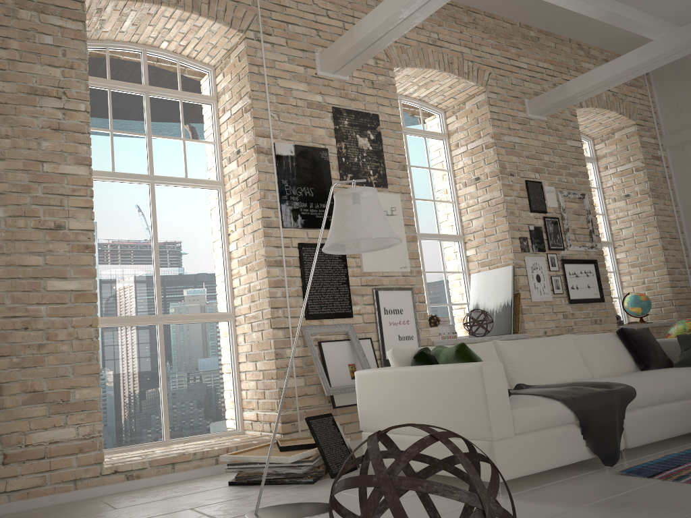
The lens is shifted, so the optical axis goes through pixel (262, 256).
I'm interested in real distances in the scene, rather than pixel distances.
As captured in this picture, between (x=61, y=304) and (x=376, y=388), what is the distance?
7.28ft

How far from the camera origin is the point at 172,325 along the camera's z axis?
17.4 ft

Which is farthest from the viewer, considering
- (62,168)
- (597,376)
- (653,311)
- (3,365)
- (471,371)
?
(653,311)

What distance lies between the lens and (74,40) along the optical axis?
4.63m

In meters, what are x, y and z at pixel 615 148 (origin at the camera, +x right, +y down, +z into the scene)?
(5.24, -1.59, 8.92)

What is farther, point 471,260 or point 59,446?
point 471,260

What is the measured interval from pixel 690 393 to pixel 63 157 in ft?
15.3

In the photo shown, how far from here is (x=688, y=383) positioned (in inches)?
160

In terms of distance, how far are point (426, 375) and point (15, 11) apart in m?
3.85

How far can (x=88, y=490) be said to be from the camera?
13.1ft

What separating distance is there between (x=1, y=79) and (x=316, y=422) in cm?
328

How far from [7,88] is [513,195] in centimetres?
543

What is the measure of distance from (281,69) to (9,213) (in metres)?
2.80

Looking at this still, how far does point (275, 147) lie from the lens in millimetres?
5350

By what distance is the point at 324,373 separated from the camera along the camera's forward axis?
493 cm

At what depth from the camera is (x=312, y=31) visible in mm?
5885

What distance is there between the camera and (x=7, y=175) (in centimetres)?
418

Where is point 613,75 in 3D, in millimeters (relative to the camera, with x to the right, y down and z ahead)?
(3787, -1954, 6501)

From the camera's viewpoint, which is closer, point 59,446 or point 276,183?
point 59,446

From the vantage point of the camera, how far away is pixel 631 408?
370 centimetres

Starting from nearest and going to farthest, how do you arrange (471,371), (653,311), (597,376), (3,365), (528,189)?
(471,371), (3,365), (597,376), (528,189), (653,311)

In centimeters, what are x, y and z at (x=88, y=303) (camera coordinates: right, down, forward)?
(-124, 34, 429)

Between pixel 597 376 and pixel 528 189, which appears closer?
pixel 597 376
